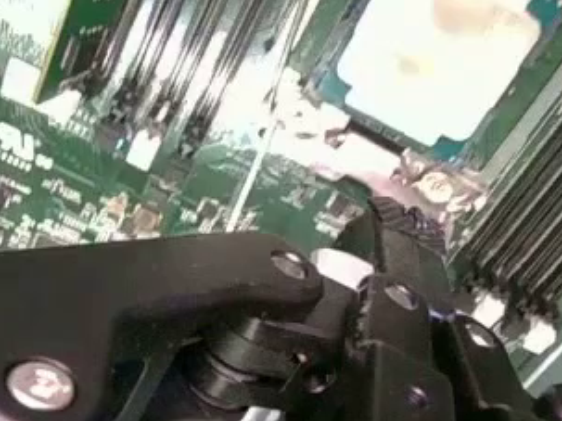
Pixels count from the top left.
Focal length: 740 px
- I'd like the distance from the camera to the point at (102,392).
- 73 mm, roughly.
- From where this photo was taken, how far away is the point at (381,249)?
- 141 mm.
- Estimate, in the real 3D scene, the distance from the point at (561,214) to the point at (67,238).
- About 158 mm.
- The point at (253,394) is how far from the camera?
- It's roughly 107 mm from the lens.
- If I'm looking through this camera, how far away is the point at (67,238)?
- Maybe 247 mm.
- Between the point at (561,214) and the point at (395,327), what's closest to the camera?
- Going with the point at (395,327).
